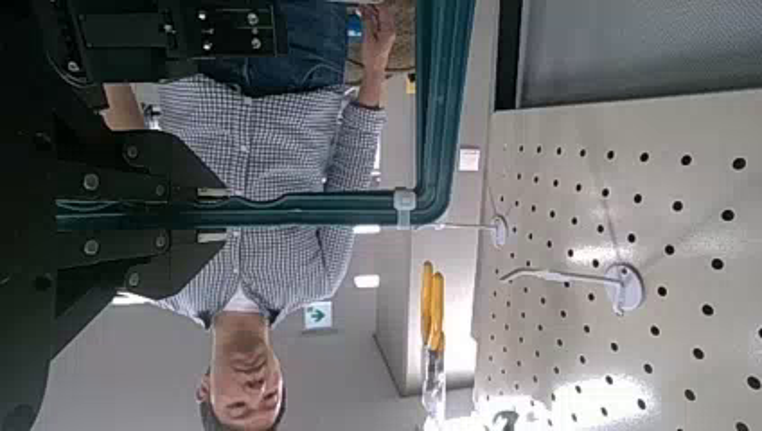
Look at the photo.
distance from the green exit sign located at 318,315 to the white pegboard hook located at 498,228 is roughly 323.8 cm
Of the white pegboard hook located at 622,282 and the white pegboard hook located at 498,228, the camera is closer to the white pegboard hook located at 622,282.
